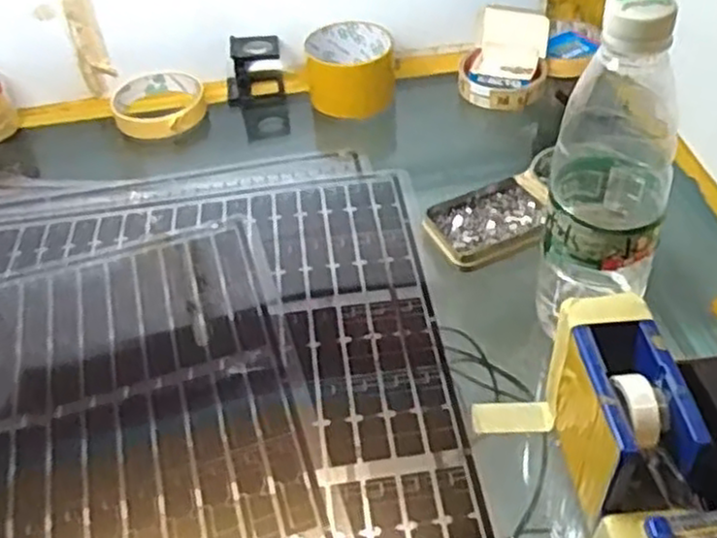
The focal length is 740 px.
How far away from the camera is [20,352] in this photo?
49.6 cm

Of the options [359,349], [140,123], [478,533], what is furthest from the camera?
[140,123]

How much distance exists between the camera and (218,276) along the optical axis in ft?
1.752

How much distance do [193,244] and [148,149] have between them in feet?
0.724

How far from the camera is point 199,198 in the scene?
604 millimetres

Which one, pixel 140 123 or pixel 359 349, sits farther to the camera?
pixel 140 123

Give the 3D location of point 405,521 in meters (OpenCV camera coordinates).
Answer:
(0.026, 0.132, 0.403)

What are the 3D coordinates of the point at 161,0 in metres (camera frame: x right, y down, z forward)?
(-0.189, -0.261, 0.709)

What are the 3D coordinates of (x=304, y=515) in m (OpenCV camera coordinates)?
(-0.028, 0.129, 0.406)

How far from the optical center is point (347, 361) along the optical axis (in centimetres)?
47.5

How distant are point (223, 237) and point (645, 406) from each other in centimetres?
33.4

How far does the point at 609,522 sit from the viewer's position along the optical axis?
36.2 cm

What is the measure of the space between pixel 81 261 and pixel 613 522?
1.329ft

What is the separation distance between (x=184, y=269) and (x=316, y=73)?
0.241 m

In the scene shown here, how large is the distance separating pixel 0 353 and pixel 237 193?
20.5cm

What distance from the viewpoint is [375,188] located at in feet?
1.957

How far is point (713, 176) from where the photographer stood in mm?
570

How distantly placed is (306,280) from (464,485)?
185 millimetres

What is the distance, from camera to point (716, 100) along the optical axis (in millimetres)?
554

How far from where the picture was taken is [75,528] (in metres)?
0.417

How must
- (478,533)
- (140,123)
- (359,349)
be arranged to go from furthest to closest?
(140,123), (359,349), (478,533)

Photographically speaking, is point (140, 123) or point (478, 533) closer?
point (478, 533)
